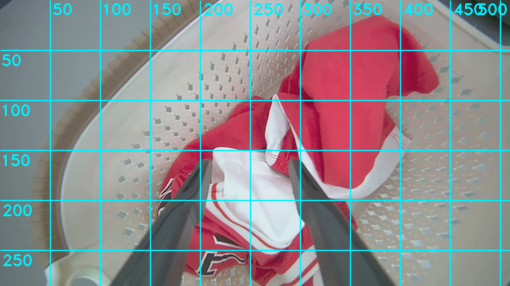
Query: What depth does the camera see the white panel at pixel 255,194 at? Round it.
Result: Approx. 16 cm
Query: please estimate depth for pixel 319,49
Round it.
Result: Approx. 16 cm
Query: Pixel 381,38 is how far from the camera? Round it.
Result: Approx. 15 cm
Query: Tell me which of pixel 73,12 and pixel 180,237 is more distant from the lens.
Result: Pixel 73,12
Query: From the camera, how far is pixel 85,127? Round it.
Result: Approx. 11 cm
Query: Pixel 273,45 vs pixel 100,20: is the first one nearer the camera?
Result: Yes
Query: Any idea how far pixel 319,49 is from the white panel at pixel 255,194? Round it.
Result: Approx. 13 cm
